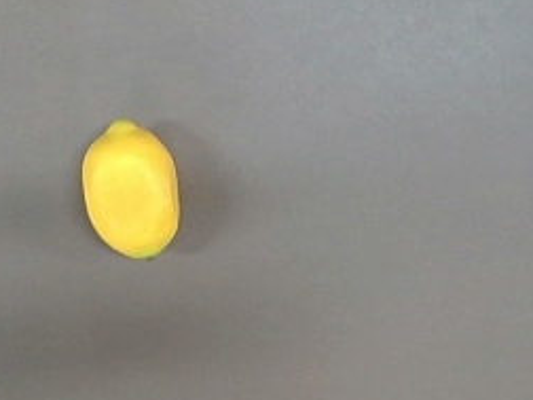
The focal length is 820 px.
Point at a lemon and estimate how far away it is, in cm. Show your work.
Position in the image: (127, 164)
Edges: (131, 121), (131, 257)
Span in pixels = 257 - 121 = 136 px
Real span ≈ 8.8 cm
Depth = focal length × real span / span in pixels = 820 × 8.8 / 136 = 53.1 cm
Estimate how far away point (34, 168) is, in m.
0.569
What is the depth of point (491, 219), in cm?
57.1
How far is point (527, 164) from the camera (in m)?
0.564
